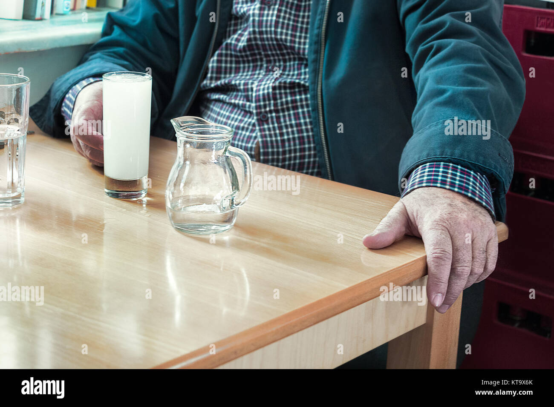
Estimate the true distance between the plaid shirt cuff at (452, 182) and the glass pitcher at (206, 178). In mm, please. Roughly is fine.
281 mm

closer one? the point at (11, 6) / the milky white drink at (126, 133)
The milky white drink at (126, 133)

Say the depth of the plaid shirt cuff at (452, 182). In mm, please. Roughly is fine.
1071 mm

